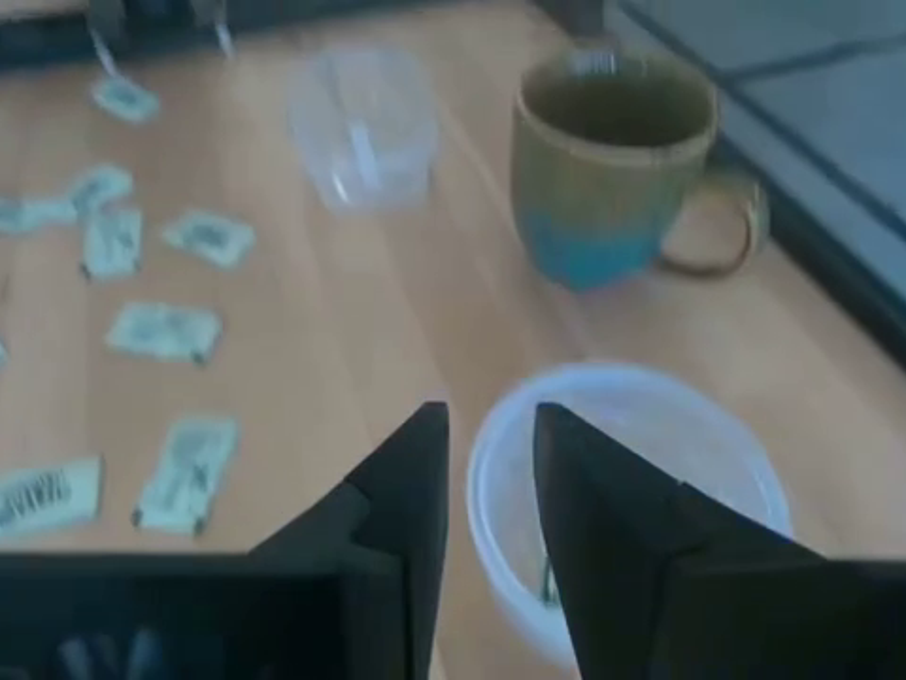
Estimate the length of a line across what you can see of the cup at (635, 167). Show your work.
Physical span ≈ 12.0 cm
Endpoints: (625, 51), (645, 269)
Span in pixels = sqrt((645 - 625)^2 + (269 - 51)^2) = 219 px
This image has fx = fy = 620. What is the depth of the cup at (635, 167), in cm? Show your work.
Distance from the camera = focal length * physical span / span in pixels = 620 * 12.0 / 219 = 34.0 cm
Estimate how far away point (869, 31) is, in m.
2.325
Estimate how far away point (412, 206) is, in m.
0.427
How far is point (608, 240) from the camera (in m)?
0.322
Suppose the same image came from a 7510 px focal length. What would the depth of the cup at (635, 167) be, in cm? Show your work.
Distance from the camera = focal length * physical span / span in pixels = 7510 * 12.0 / 219 = 411.5 cm
